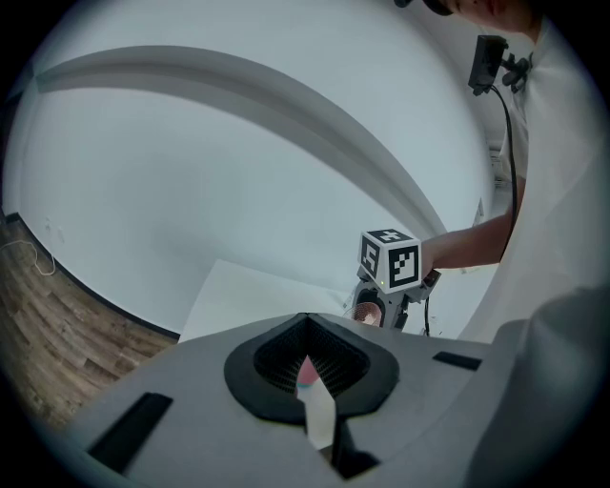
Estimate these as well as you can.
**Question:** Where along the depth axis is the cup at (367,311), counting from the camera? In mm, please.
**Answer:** 260 mm

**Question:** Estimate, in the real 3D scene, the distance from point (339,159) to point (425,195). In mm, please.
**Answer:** 521 mm

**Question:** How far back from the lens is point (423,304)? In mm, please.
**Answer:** 1425 mm

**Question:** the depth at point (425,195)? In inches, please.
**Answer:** 25.4 in

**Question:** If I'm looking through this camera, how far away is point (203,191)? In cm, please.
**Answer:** 49.6 cm

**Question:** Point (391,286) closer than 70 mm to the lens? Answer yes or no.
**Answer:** no

